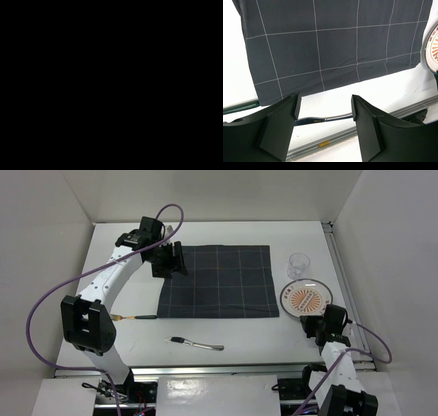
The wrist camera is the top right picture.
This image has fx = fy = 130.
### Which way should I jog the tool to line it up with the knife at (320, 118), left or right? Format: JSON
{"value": "left"}

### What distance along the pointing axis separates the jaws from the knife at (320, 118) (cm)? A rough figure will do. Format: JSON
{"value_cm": 8}

